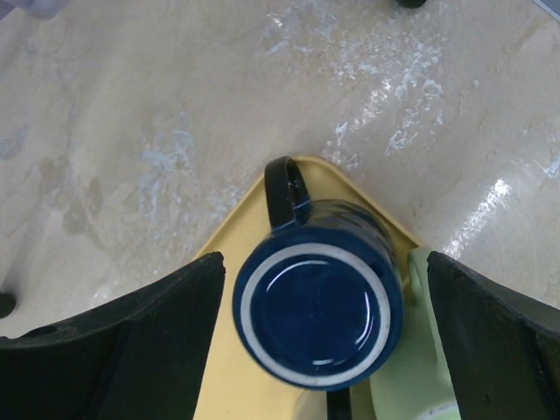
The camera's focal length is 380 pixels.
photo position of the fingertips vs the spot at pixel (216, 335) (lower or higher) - higher
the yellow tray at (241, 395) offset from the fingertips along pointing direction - 1.2 centimeters
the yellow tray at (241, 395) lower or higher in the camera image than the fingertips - lower
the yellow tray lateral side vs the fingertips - left
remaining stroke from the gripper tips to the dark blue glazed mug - 1.1 centimeters
